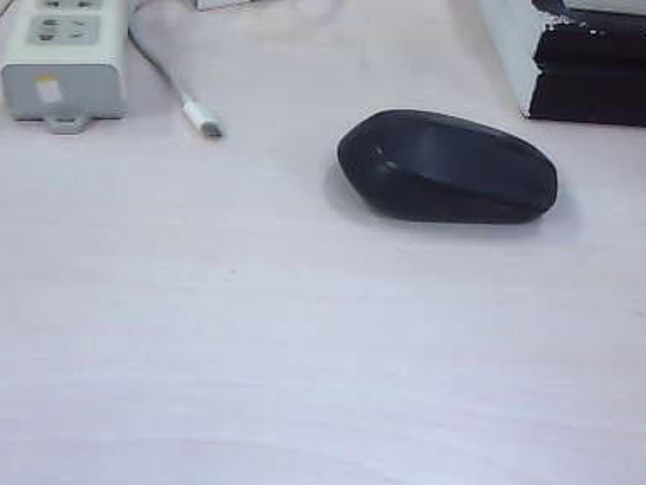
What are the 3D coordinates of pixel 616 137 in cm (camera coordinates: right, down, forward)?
(15.4, -5.6, 41.1)

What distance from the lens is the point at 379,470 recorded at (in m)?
0.244

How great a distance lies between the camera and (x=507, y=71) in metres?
0.451

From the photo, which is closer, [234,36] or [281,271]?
[281,271]

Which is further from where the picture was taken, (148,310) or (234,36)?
(234,36)

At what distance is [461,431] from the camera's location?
0.258m

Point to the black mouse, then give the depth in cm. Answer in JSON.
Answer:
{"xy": [448, 165], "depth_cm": 32.4}

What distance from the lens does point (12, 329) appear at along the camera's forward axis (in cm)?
27.2

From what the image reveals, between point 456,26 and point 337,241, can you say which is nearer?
point 337,241

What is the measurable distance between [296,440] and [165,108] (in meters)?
0.210

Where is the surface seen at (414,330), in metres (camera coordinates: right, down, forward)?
(0.034, 0.033, 0.291)

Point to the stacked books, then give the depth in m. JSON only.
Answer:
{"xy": [641, 53], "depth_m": 0.406}

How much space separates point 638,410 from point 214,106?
0.245 metres

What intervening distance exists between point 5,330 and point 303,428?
0.370ft

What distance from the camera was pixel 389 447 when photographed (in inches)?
9.88

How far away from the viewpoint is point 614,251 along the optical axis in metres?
0.337

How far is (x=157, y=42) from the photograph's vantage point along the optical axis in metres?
0.450

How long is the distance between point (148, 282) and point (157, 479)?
8.6 centimetres

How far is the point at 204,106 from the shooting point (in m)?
0.398
